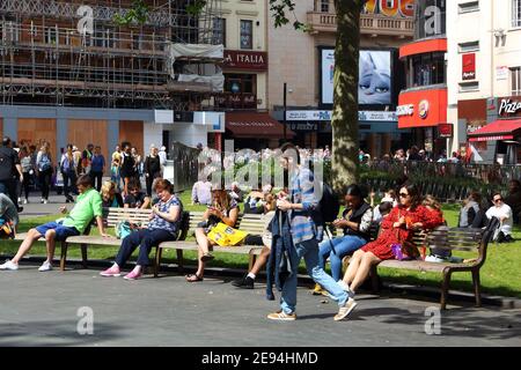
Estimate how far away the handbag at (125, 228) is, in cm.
1681.2
